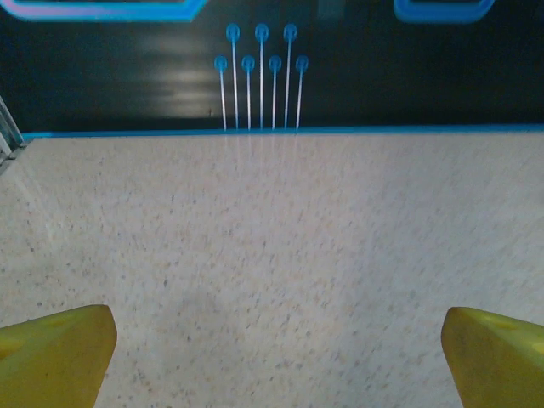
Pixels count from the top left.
How far from the camera would you say the point at 271,132 is? A rough figure will do. Write numbers in words. Fifty centimetres.
The point at 149,219 and the point at 391,304: which one is nearer to the camera? The point at 391,304.
Determine whether the point at 263,39 is positioned at a distance of less than 87 centimetres from the camera. Answer yes or no. Yes.
